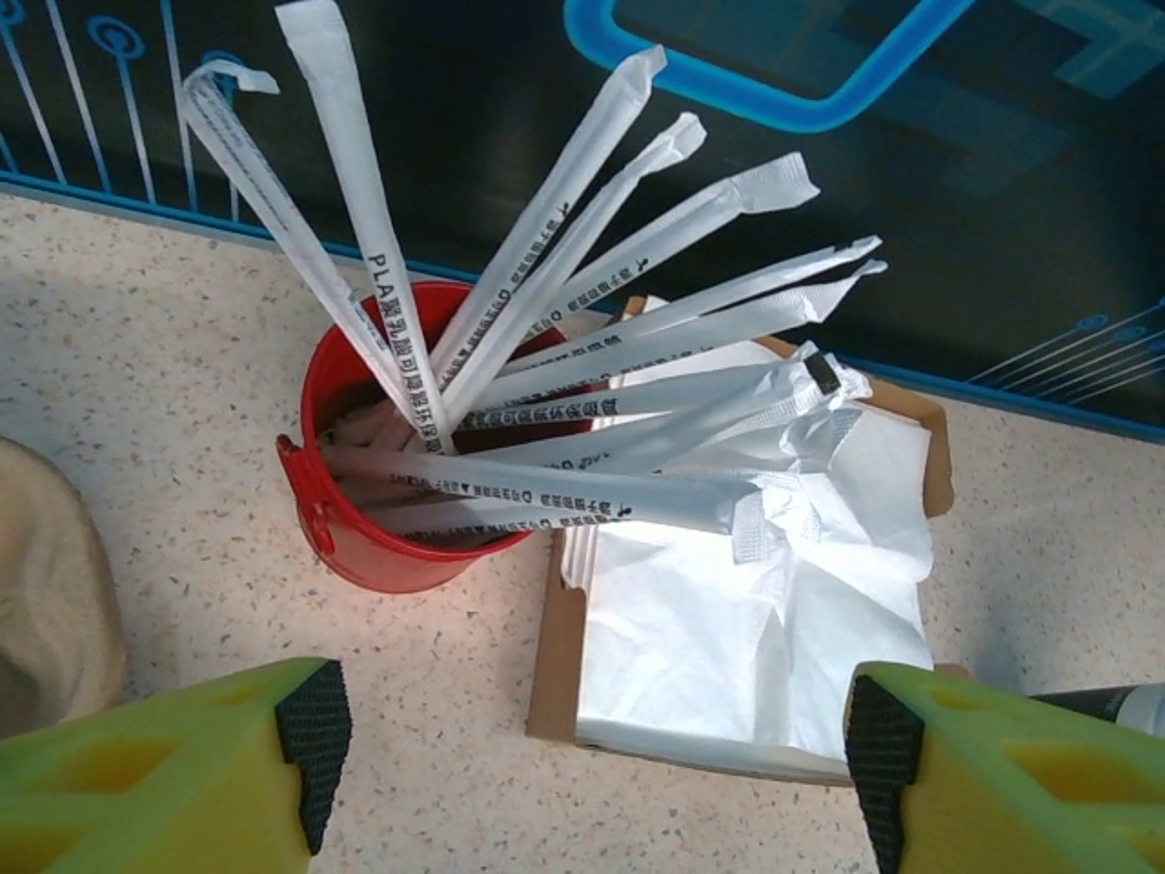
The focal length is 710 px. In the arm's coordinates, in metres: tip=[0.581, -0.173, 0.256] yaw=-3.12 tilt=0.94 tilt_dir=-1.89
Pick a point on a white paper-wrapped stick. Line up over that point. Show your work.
White paper-wrapped stick: at (314, 28)
Going straight down, the gripper lands at: (357, 712)
Offset right in the picture ≈ -0.054 m
Offset up in the picture ≈ 0.154 m
Picture right, in the arm's axes = (cos(yaw), sin(yaw)) = (cos(-3.12), sin(-3.12)) = (-1.000, -0.022)
Picture up, in the arm's axes = (-sin(yaw), cos(yaw)) = (0.022, -1.000)
Move = offset right × picture right + offset up × picture up = -0.054 × (-1.000, -0.022) + 0.154 × (0.022, -1.000) = (0.057, -0.153) m
Target = tip + move = (0.581, -0.173) + (0.057, -0.153) = (0.638, -0.326) m
Length of the move = √(0.057² + (-0.153)²) = 0.163 m
Already lined up (within 0.02 m)? 0.163 ≥ 0.02, so no
